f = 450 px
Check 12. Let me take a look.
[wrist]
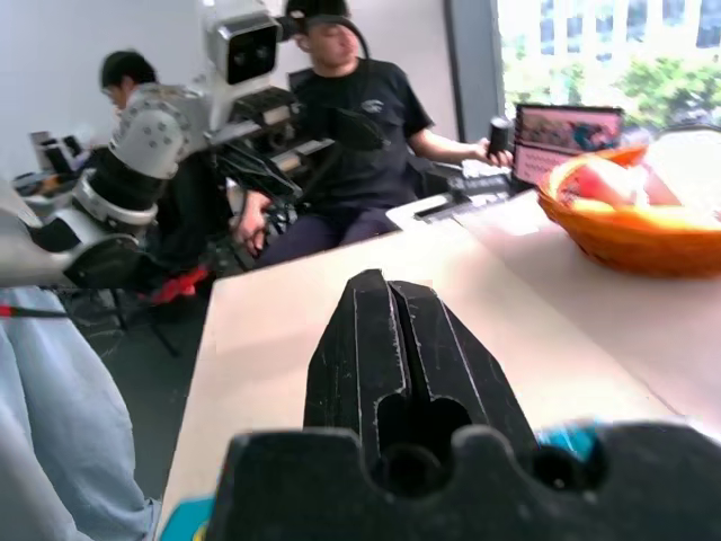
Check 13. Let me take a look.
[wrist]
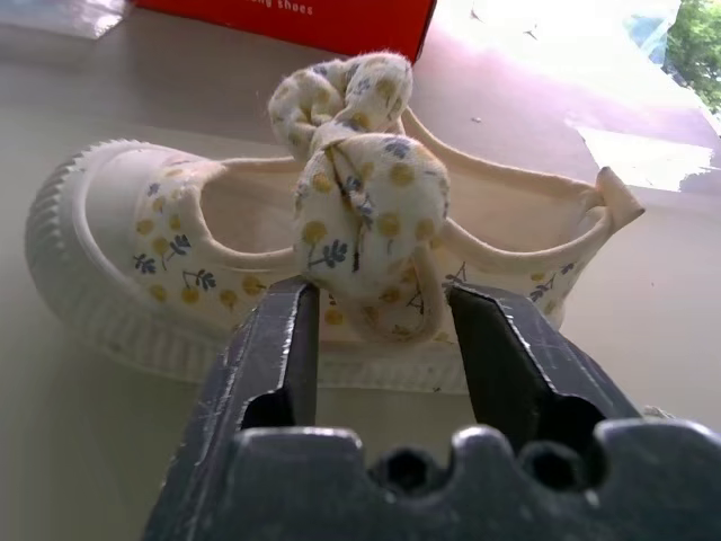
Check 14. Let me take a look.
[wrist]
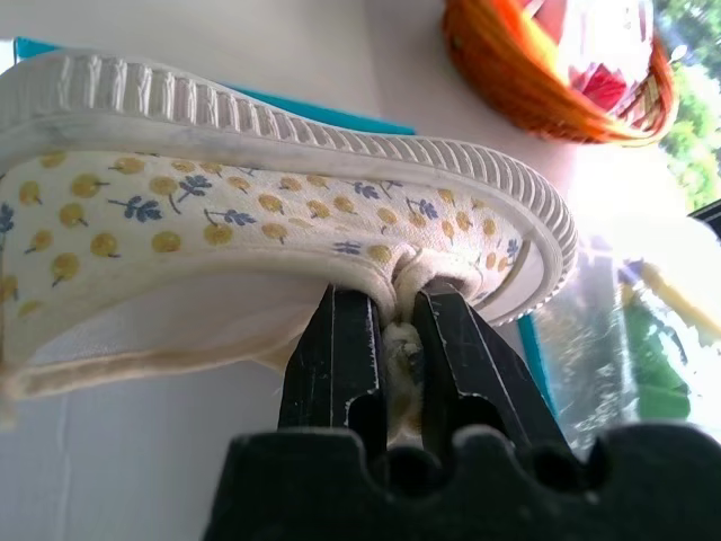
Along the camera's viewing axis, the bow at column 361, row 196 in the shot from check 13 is 0.095 metres out.
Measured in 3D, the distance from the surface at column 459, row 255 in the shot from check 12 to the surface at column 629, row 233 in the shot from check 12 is 0.207 metres.
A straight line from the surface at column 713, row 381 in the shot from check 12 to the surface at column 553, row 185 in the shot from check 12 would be 0.253 metres long.
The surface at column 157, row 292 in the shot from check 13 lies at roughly 0.130 metres from the camera.
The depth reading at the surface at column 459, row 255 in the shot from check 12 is 0.560 metres.
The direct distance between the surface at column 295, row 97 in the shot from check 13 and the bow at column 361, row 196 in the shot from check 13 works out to 0.043 metres.
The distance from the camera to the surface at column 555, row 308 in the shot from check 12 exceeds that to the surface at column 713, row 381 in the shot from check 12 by 0.109 metres.
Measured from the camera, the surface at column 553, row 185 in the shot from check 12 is 0.487 metres away.
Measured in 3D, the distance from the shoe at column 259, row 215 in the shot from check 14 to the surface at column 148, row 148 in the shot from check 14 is 0.029 metres.
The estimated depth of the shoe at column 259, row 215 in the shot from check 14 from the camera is 0.089 metres.
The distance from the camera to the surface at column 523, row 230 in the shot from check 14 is 0.135 metres.
